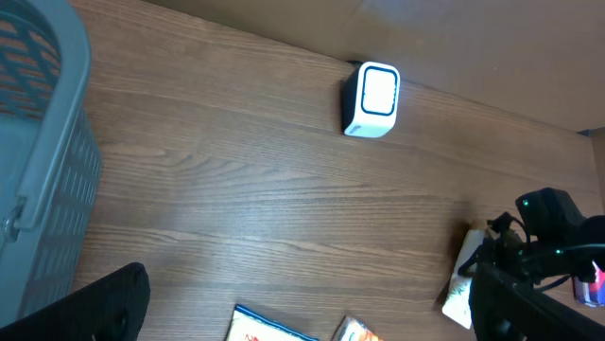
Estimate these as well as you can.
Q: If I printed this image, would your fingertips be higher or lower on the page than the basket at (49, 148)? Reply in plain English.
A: The fingertips are lower in the image.
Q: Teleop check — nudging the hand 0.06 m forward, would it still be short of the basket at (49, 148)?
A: Yes.
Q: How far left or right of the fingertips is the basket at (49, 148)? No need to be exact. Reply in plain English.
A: Centering the tool tip on the basket at (49, 148) calls for a sideways translation of 0.17 m left.
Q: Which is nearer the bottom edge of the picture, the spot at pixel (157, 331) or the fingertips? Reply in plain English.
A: The spot at pixel (157, 331) is nearer the bottom of the picture than the fingertips.
